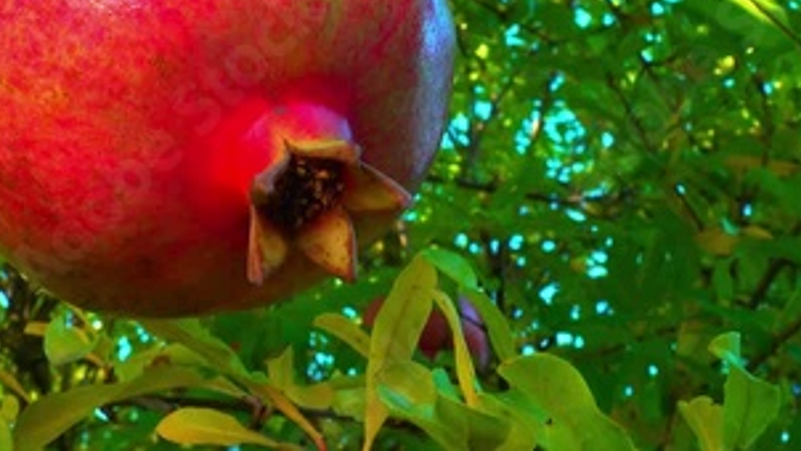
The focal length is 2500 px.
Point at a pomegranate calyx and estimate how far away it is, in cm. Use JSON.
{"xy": [314, 208], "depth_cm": 40.2}
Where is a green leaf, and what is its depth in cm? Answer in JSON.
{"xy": [94, 399], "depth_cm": 49.3}
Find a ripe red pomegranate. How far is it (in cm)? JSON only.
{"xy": [189, 49], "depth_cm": 39.0}
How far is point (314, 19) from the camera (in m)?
0.397
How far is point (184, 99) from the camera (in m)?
0.392
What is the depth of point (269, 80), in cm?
39.5
